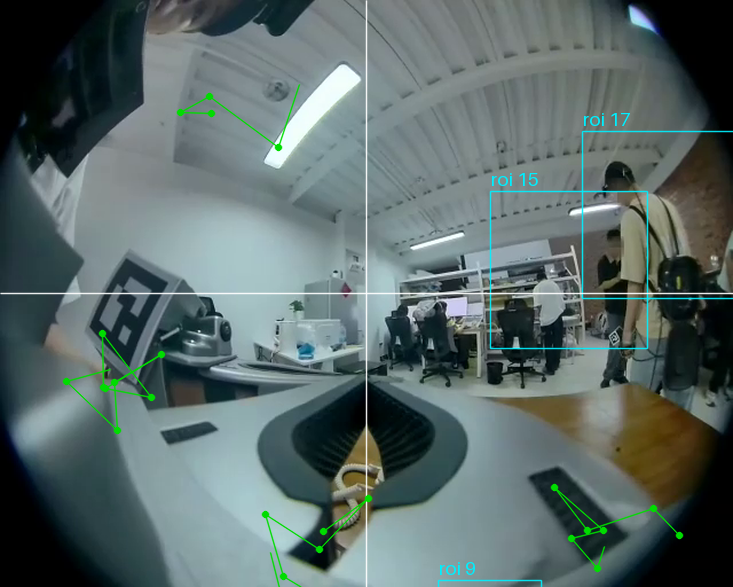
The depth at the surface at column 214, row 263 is 5.0 ft.
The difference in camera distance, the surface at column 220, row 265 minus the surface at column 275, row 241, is -1.7 ft.
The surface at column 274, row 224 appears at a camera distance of 6.9 ft.
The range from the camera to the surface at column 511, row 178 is 5.4 ft.
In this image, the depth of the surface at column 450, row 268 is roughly 17.3 ft.
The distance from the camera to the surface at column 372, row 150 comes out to 5.5 ft.
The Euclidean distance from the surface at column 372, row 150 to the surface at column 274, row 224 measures 5.1 ft.
